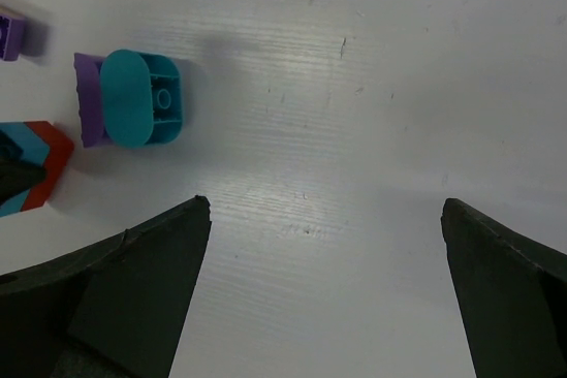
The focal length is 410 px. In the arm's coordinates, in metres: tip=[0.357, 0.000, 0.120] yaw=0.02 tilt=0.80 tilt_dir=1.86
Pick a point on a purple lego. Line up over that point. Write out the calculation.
Purple lego: pixel (86, 64)
Spot straight below the gripper: (378, 166)
Offset right in the image ≈ -0.187 m
Offset up in the image ≈ 0.065 m
Image right, in the arm's axes = (cos(yaw), sin(yaw)) = (cos(0.02), sin(0.02)) = (1.000, 0.020)
Image up, in the arm's axes = (-sin(yaw), cos(yaw)) = (-0.020, 1.000)
Move = offset right * image right + offset up * image up = -0.187 * (1.000, 0.020) + 0.065 * (-0.020, 1.000) = (-0.188, 0.061) m
Target = tip + move = (0.357, 0.000) + (-0.188, 0.061) = (0.169, 0.061) m
Length of the move = sqrt((-0.188)^2 + 0.061^2) = 0.198 m
Lined up to begin with (within 0.02 m)? 0.198 >= 0.02, so no
